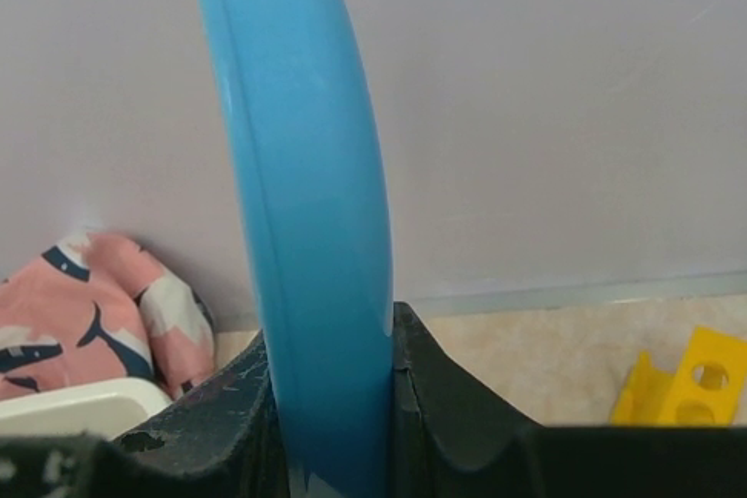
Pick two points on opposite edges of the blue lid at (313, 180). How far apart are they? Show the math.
True size ≈ 1.9 cm
Edges: (240, 194), (379, 168)
Size in the image = √((379 - 240)² + (194 - 168)²) = 141 px
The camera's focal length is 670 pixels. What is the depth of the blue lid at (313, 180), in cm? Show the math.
Distance from the camera = focal length · true size / size in the image = 670 · 1.9 / 141 = 9.0 cm
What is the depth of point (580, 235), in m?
0.573
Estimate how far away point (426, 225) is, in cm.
57.4
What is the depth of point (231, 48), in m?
0.085
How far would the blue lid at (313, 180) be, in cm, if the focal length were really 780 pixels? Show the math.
Distance from the camera = focal length · true size / size in the image = 780 · 1.9 / 141 = 10.5 cm
